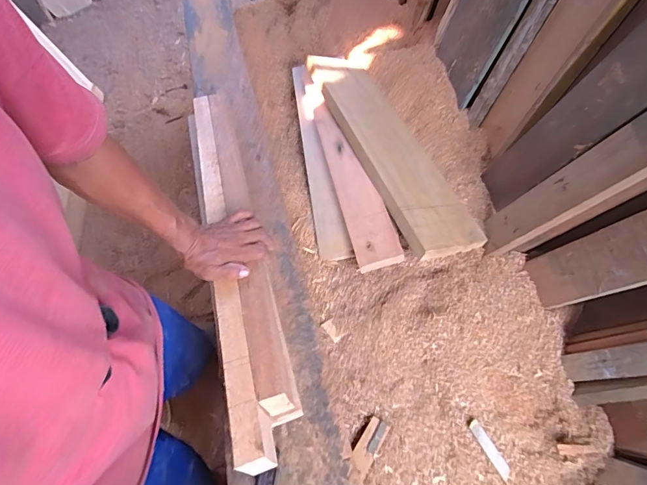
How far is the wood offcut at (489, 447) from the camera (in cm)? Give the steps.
Endpoints: (470, 421), (509, 478)
True span ≈ 13.3 cm
Span in pixels = √((509 − 470)² + (478 − 421)²) = 69 px
Focal length ≈ 380 px
Distance from the camera = focal length × true span / span in pixels = 380 × 13.3 / 69 = 73.2 cm
